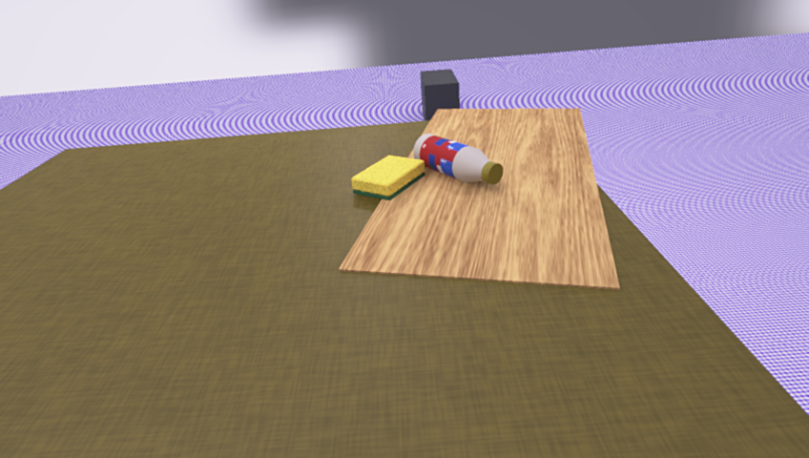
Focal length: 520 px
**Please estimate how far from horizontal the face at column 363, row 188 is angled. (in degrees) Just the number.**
89

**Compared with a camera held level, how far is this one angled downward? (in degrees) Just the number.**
28

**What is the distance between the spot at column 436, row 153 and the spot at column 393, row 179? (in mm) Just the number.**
87

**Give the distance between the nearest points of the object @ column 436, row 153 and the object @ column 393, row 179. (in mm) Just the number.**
5

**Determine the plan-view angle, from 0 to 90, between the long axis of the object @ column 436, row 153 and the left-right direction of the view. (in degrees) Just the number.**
52

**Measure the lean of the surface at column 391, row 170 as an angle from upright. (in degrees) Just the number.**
90

